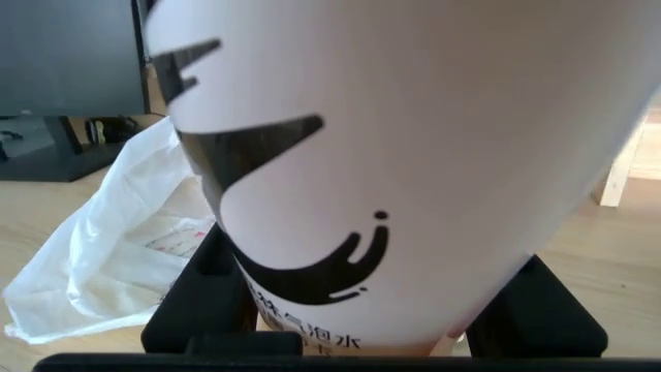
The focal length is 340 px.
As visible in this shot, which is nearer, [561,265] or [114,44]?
[561,265]

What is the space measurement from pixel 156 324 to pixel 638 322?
13.52 inches

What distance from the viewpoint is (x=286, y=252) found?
6.1 cm

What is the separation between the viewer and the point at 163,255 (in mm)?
375

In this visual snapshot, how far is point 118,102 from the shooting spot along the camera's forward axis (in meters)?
0.605

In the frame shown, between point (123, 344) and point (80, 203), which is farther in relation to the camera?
point (80, 203)

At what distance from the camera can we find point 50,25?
0.584m

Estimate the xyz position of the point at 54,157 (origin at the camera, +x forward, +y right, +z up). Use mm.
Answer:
(750, -612, 62)

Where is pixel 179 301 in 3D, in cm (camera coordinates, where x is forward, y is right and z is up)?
(7.3, -3.3, -2.5)

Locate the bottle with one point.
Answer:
(414,155)

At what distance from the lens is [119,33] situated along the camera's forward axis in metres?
0.556

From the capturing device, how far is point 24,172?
0.690 metres

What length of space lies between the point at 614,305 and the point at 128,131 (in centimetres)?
90.7

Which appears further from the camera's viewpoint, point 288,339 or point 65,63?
point 65,63

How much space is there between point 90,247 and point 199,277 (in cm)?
33.1

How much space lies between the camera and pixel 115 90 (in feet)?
1.968

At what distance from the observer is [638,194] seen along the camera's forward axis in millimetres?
430

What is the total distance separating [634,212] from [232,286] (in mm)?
495
